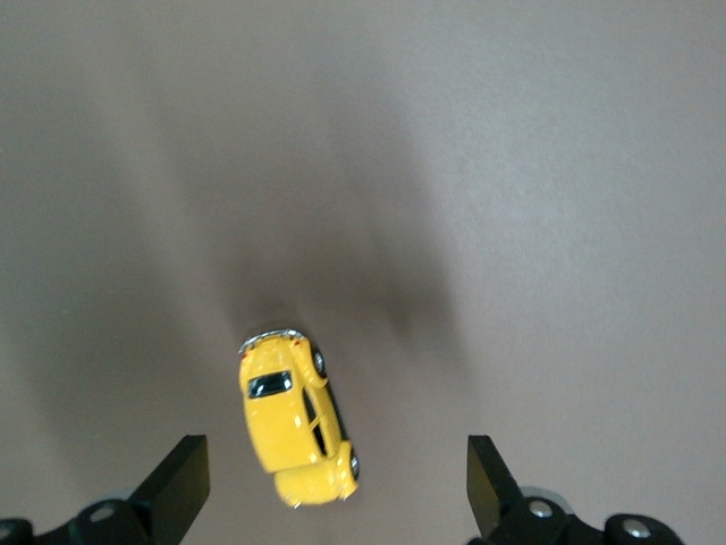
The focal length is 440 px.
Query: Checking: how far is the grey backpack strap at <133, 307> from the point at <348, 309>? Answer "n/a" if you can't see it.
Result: n/a
Query: What's the range from the camera to the car? Answer "n/a" if you can't see it.
Result: approx. 23.3 centimetres
Query: Can you see the tape? Answer yes or no.
Result: no
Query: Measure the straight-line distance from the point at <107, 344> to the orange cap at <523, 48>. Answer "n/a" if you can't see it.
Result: n/a
